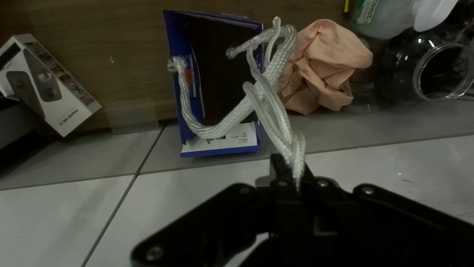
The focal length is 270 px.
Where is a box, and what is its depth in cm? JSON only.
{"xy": [37, 82], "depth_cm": 65.2}
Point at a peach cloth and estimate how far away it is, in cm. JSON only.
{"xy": [331, 53], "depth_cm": 58.6}
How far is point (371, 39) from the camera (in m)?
0.640
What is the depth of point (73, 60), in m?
0.687
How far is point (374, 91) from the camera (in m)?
0.683
